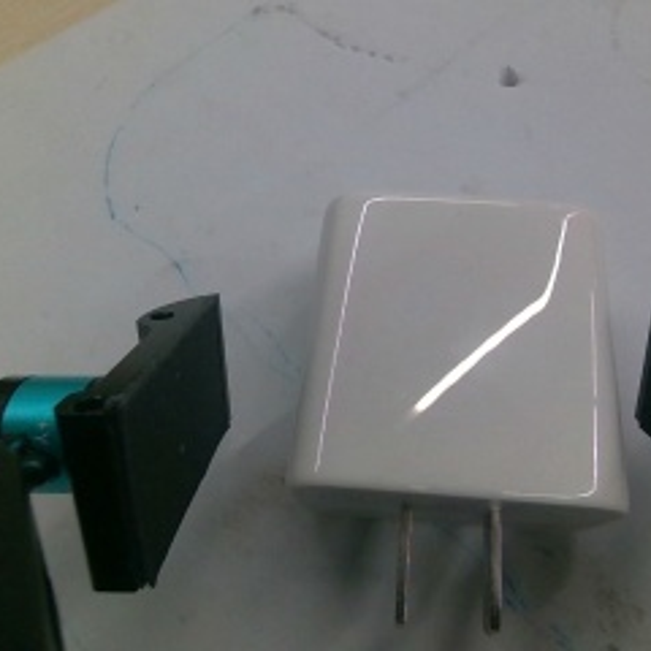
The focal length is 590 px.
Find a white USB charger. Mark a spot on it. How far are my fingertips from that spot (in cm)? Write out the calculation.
Where the fingertips would meet: at (432, 364), depth ≈ 11.4 cm
White USB charger: at (459, 408), depth ≈ 8.1 cm
Forward = object depth − fingertip depth = 8.1 − 11.4 = -3.3 cm
Right of the fingertips ≈ 0.1 cm
Down from the fingertips ≈ 0.4 cm
Straight-line distance = √(forward² + right² + down²) = √((-3.3)² + 0.1² + 0.4²) = 3.3 cm
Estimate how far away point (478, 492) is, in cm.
7.6
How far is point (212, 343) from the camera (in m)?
0.090
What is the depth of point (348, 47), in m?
0.149
